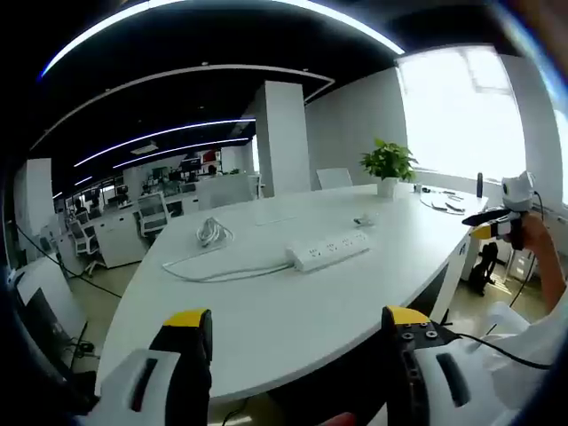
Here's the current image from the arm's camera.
Out of pixel 365,75 and pixel 293,269, closest to the camera is pixel 293,269.
For pixel 232,263 versus pixel 261,167, closer to the camera is pixel 232,263.
Measured in 3D, the distance from pixel 293,269 to pixel 365,75 is 3.3 metres.
